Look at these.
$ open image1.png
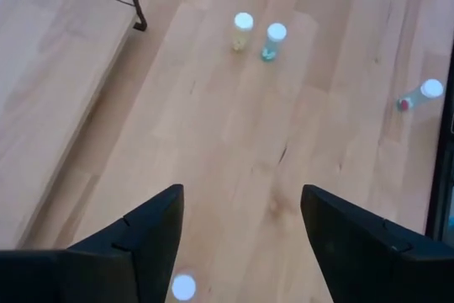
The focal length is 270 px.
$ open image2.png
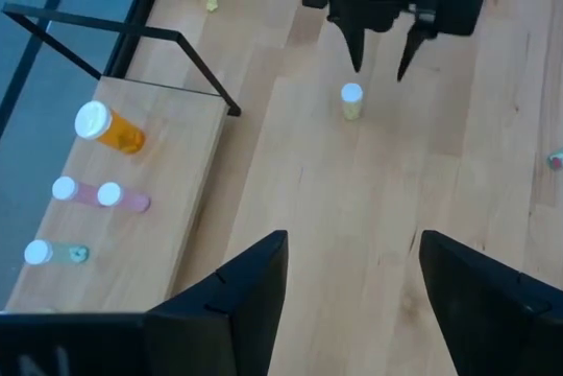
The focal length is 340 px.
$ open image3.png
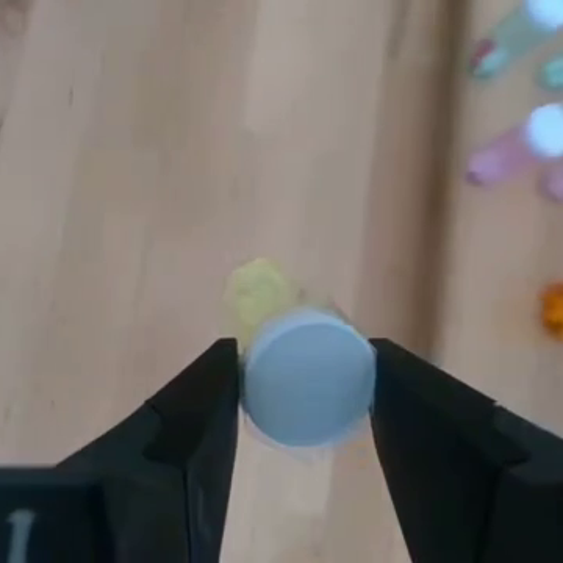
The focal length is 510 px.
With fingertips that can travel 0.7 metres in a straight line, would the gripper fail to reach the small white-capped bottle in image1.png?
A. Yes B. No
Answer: B
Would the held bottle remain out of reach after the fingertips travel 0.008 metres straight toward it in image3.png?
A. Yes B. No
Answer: A
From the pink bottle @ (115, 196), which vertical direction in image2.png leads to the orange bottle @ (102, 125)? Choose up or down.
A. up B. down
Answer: A
